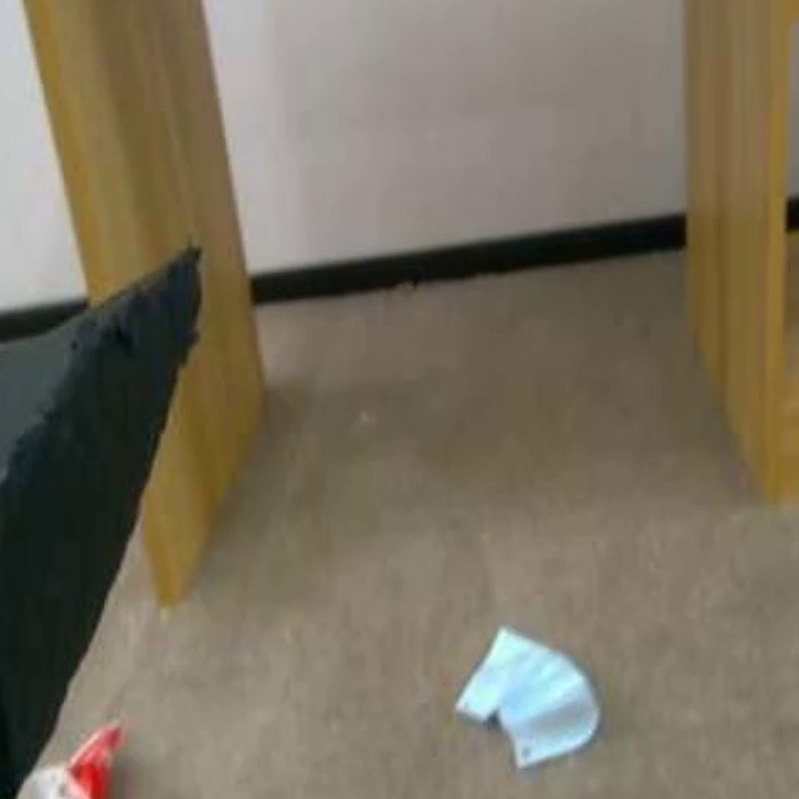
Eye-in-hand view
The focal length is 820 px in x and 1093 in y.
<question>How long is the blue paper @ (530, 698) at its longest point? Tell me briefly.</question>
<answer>End to end, the blue paper @ (530, 698) spans about 11.1 centimeters.</answer>
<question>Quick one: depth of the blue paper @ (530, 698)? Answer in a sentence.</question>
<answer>From the viewpoint of this photo, the blue paper @ (530, 698) is 68.6 centimeters away.</answer>
